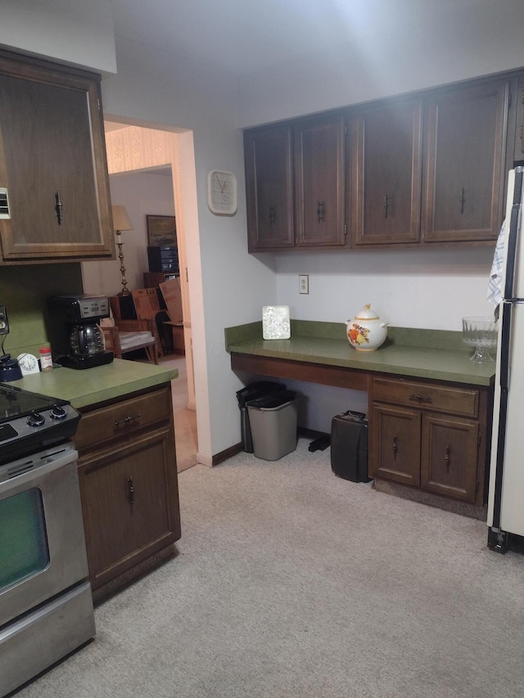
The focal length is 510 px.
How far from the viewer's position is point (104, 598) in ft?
7.04

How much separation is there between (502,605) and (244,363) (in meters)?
1.96

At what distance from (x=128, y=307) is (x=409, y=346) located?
4345 mm

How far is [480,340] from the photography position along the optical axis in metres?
2.77

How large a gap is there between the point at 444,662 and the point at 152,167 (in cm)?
391

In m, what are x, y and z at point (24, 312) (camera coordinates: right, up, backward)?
(-1.10, 0.17, -2.37)

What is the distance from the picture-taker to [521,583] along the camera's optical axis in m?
2.15

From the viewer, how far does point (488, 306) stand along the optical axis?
2877mm

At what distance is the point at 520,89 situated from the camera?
2367 mm

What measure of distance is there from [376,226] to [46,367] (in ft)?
6.21

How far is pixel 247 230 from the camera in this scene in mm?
3428

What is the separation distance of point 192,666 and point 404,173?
248 cm

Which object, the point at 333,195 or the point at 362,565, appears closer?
the point at 362,565

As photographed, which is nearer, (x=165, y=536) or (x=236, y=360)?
(x=165, y=536)

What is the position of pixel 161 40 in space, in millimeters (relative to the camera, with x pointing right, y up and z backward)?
(-523, 1611, -2672)

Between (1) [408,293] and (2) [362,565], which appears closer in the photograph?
(2) [362,565]

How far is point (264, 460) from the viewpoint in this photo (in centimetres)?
346

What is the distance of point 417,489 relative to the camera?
2.77 meters

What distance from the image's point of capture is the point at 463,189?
8.43 ft

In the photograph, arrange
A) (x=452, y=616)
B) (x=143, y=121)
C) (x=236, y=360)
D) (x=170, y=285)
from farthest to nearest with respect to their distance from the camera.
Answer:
(x=170, y=285)
(x=236, y=360)
(x=143, y=121)
(x=452, y=616)

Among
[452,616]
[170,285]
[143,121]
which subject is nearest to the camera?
[452,616]

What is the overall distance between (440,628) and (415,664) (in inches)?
8.7

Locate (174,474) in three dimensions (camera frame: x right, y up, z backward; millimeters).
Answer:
(-395, -567, -2318)
